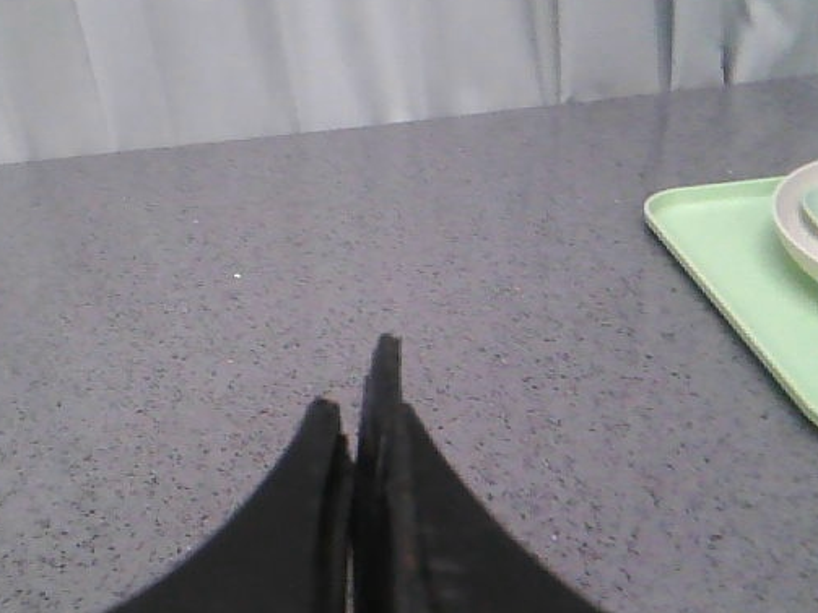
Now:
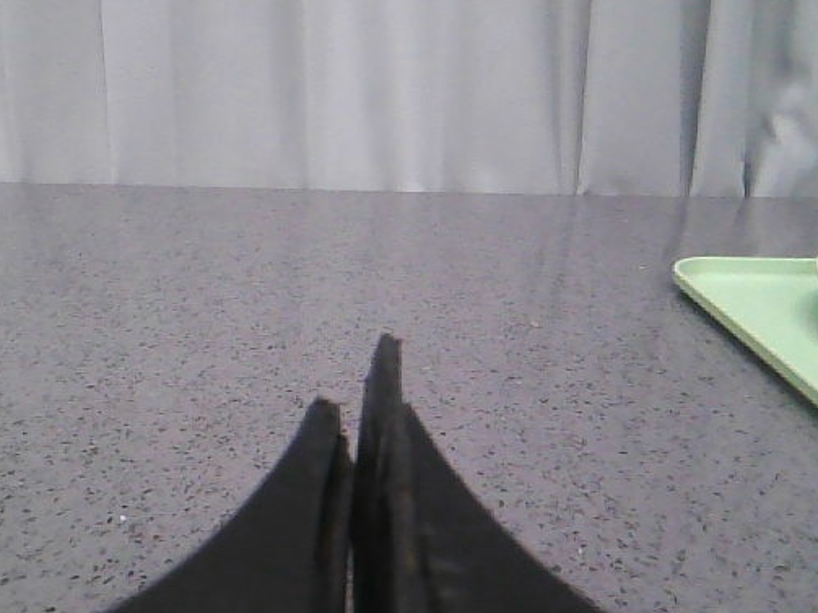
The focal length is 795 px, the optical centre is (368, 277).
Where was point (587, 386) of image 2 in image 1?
[564, 357]
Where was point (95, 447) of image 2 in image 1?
[154, 478]
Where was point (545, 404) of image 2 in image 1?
[527, 383]
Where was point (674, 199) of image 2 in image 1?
[654, 97]
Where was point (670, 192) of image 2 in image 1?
[651, 89]
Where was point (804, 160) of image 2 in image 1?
[781, 41]
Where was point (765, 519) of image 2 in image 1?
[706, 487]
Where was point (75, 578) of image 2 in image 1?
hidden
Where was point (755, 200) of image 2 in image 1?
[733, 91]
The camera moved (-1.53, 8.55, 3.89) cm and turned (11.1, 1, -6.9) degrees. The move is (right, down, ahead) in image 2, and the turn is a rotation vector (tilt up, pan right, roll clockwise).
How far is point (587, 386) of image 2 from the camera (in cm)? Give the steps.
In image 1: (564, 357)
Lens distortion: small
Corrected for the turn = (564, 357) rotated by (-11.1, -1, 6.9) degrees = (536, 540)
Parallax in y = 540 − 386 = 154 px
Pixels from centre = 540 − 277 = 263 px
Depth = (focal length × move down − pixels from centre × move ahead) / parallax = (795 × 8.55 − 263 × 3.89) / 154 = (6797.25 − 1023.07) / 154 = 5774.18 / 154 = 37.5 cm
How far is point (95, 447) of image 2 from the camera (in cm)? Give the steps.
In image 1: (154, 478)
Lens distortion: small
Corrected for the turn = (154, 478) rotated by (-11.1, -1, 6.9) degrees = (90, 623)
Parallax in y = 623 − 447 = 176 px
Pixels from centre = 623 − 277 = 346 px
Depth = (focal length × move down − pixels from centre × move ahead) / parallax = (795 × 8.55 − 346 × 3.89) / 176 = (6797.25 − 1345.94) / 176 = 5451.31 / 176 = 31.0 cm
